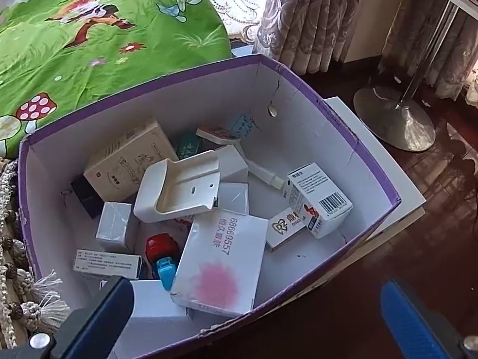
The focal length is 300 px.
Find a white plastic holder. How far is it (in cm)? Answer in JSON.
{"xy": [174, 189], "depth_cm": 28.3}
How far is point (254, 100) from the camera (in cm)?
39.6
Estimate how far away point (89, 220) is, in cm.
31.2
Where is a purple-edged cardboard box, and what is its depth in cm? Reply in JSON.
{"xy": [303, 133], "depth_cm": 34.9}
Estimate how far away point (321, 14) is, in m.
0.968
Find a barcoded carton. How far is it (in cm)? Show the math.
Location: (311, 192)
Edges: (297, 213), (334, 183)
Apparent span = sqrt((334 - 297)**2 + (213 - 183)**2) = 48 px
Physical span ~ 5.2 cm
Depth = focal length * physical span / apparent span = 300 * 5.2 / 48 = 32.5 cm
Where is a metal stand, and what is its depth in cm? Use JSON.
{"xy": [392, 115], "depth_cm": 123.3}
